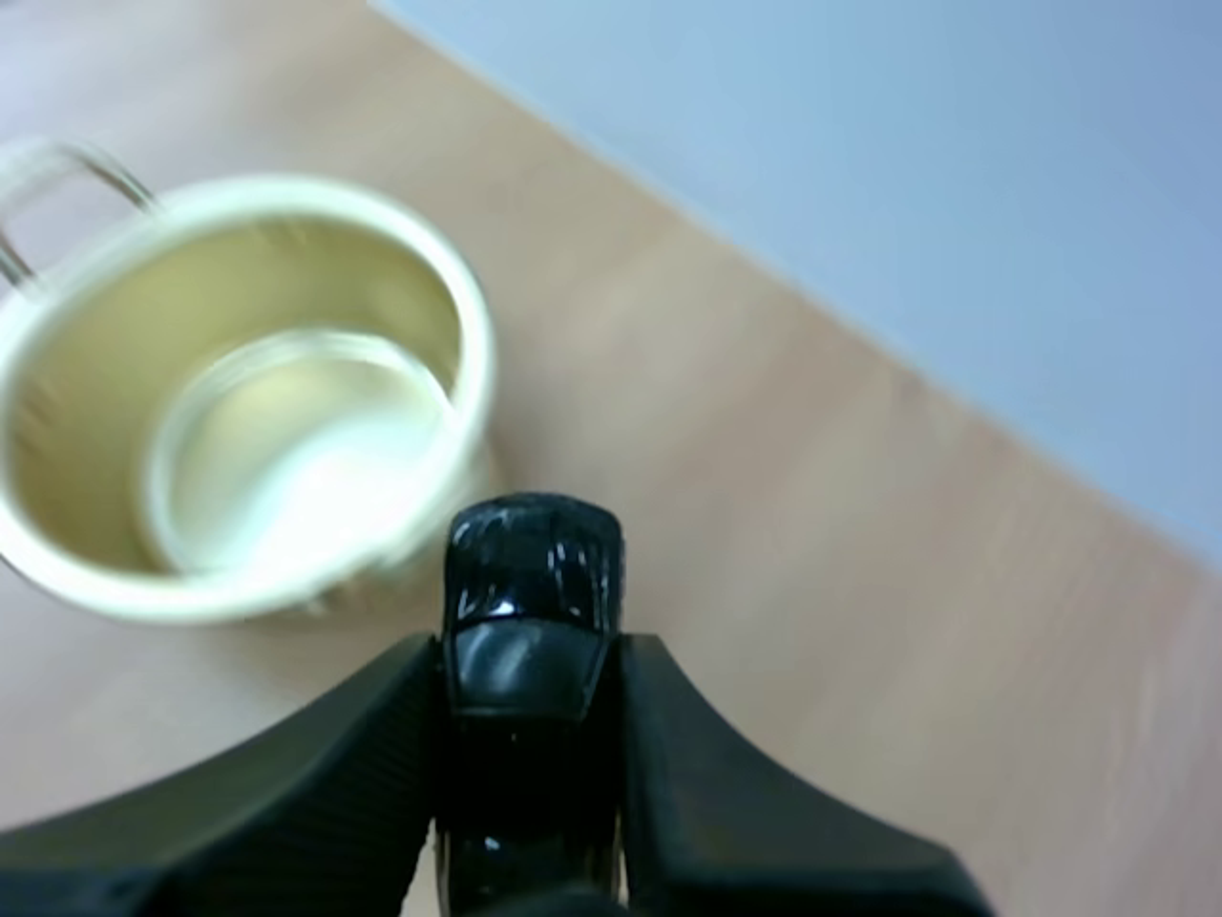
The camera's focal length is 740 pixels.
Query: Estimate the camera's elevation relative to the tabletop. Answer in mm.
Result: 270 mm.
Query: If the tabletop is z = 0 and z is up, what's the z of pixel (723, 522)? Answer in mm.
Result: 0 mm.
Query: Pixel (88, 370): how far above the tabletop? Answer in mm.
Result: 65 mm.
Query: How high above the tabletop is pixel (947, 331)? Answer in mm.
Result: 35 mm.
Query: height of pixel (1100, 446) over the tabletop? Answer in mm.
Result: 27 mm.
